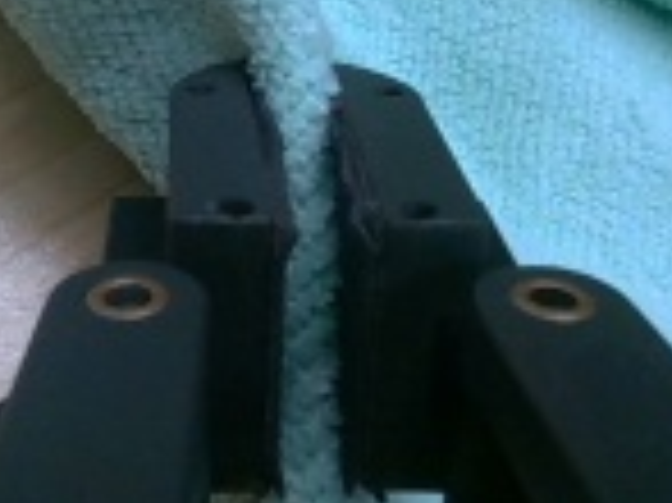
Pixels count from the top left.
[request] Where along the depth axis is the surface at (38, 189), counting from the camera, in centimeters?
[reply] 12.9cm.
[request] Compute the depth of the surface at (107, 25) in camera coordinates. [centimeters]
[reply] 11.5cm.
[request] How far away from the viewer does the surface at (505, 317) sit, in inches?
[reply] 3.0in.
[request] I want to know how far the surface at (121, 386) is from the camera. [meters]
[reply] 0.067m.
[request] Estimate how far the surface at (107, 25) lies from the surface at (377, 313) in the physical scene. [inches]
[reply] 2.1in.
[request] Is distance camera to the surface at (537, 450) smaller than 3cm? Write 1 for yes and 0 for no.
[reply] 0
